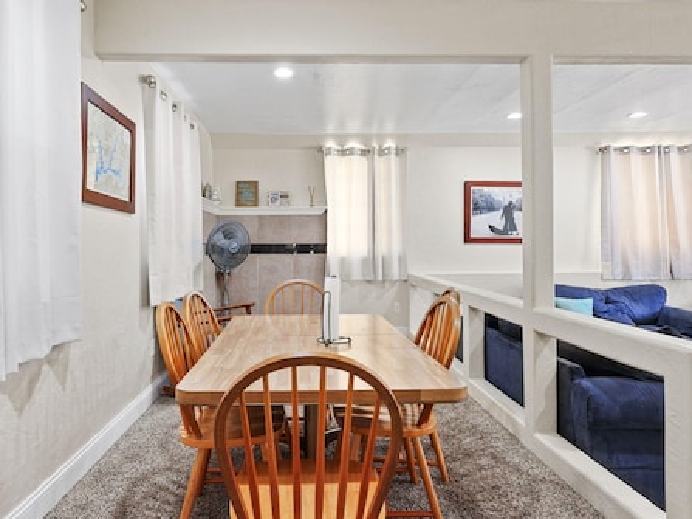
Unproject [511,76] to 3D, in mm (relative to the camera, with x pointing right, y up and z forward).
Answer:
(1189, 1325, 3516)

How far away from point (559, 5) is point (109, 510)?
316 cm

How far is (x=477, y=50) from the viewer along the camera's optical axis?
2.46m

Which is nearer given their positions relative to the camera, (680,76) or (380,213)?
(680,76)

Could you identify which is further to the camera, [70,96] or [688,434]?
[70,96]

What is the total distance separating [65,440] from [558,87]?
13.2 feet

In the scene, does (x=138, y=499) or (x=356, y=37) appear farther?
(x=356, y=37)

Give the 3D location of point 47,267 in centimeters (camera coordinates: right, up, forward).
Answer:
(-110, -3, 162)

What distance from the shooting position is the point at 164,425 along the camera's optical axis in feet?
8.81

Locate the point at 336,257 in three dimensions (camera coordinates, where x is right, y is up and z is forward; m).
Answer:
(-0.11, 0.01, 4.94)

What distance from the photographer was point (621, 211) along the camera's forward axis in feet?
17.2

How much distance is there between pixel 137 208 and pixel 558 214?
4434mm

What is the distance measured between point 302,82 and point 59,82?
2012mm

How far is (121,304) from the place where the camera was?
255cm

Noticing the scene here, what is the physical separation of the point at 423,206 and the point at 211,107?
2.48 metres

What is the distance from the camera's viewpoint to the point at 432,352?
2169 millimetres

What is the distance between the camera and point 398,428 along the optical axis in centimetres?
105

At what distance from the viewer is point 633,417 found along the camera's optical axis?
80.1 inches

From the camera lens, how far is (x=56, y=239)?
5.63ft

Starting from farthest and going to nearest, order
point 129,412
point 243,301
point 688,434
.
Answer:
point 243,301
point 129,412
point 688,434

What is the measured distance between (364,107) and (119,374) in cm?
291

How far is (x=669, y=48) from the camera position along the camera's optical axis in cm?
253

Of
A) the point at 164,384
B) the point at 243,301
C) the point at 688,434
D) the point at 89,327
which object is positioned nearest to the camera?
the point at 688,434
